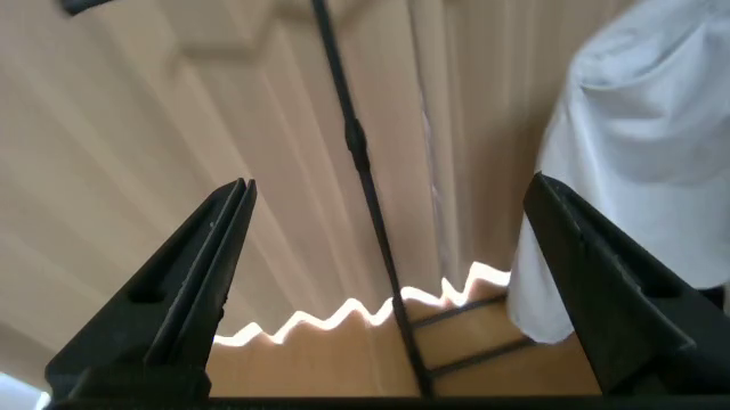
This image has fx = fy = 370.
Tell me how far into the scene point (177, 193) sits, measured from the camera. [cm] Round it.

77 centimetres

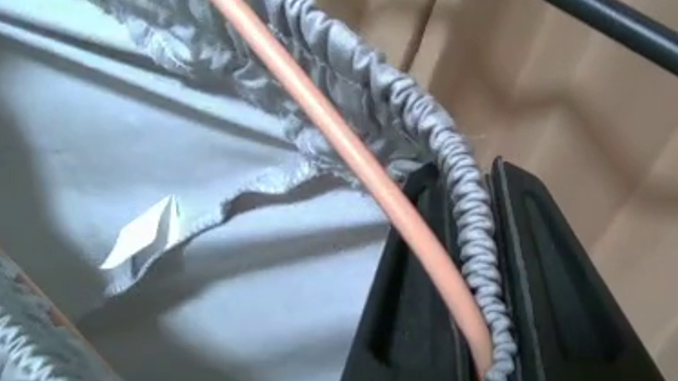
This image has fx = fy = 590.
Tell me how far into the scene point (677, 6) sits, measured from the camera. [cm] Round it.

42 centimetres

